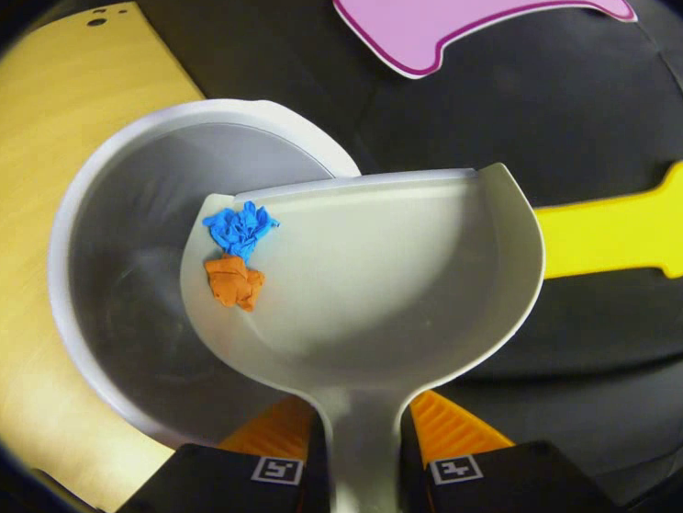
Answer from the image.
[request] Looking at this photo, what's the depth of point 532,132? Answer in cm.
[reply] Depth: 19.9 centimeters.
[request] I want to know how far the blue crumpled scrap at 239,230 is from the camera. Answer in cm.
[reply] Roughly 18.6 centimeters.
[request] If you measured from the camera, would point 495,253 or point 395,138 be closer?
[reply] Looks like point 495,253.
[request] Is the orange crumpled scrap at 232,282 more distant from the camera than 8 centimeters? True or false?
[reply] true
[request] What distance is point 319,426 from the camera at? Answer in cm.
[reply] It's 9.7 centimeters away.
